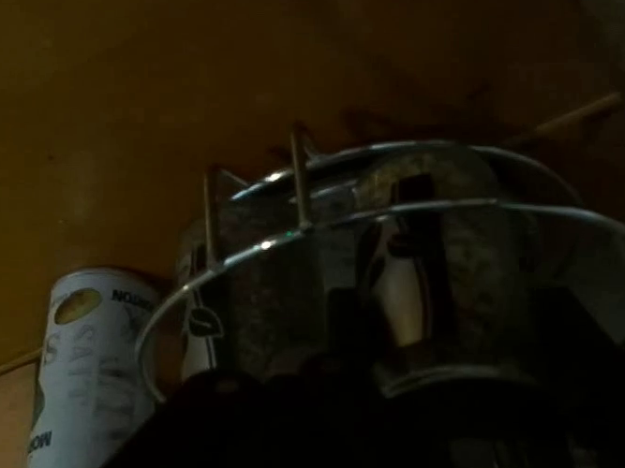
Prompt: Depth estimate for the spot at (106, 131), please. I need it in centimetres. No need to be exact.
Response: 20 cm

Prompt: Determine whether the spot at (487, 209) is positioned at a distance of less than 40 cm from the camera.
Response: Yes

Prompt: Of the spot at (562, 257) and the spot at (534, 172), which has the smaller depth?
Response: The spot at (534, 172)

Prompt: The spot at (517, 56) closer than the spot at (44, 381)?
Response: Yes

